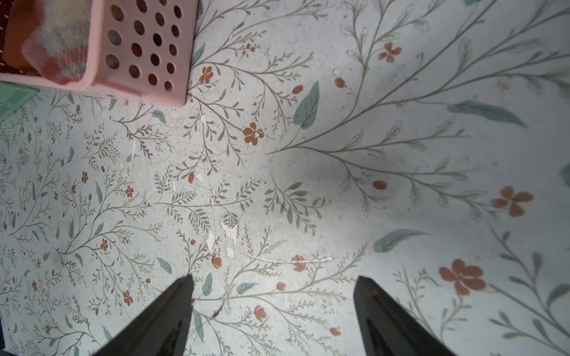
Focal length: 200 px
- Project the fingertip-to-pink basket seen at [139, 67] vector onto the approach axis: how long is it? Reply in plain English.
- Close to 11.8 centimetres.
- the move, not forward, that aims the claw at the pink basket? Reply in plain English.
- Slide 11.4 centimetres left and 8.9 centimetres up.
